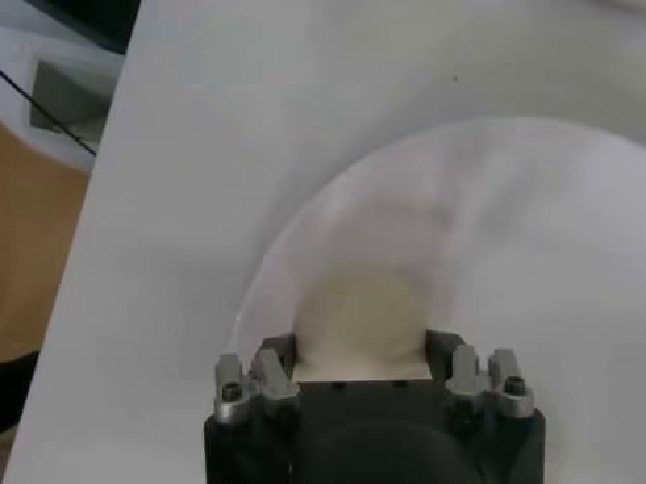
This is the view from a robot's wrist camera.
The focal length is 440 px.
<question>Say the depth of the baozi at (361, 317). Give it in metres. No need to be exact.</question>
<answer>approximately 0.22 m</answer>
<question>I'd like the distance from the camera to pixel (470, 59). Give it in metres. No need to be exact.</question>
<answer>approximately 0.26 m</answer>
<question>Which is nearer to us in this shot, pixel (5, 343) or pixel (583, 96)?</question>
<answer>pixel (583, 96)</answer>
<question>Looking at this photo, would you say pixel (508, 384) is nearer to the camera than pixel (167, 332)?</question>
<answer>yep</answer>
<question>What's the distance from my viewpoint to pixel (274, 314) in metres? No need to be exact.</question>
<answer>approximately 0.24 m</answer>
<question>What's the length of the vector from pixel (167, 332) to the baozi at (361, 317) in metres? No need to be exact.</question>
<answer>approximately 0.12 m</answer>
<question>What's the depth of pixel (401, 175) in this frame in metres? No need to be exact.</question>
<answer>approximately 0.24 m</answer>
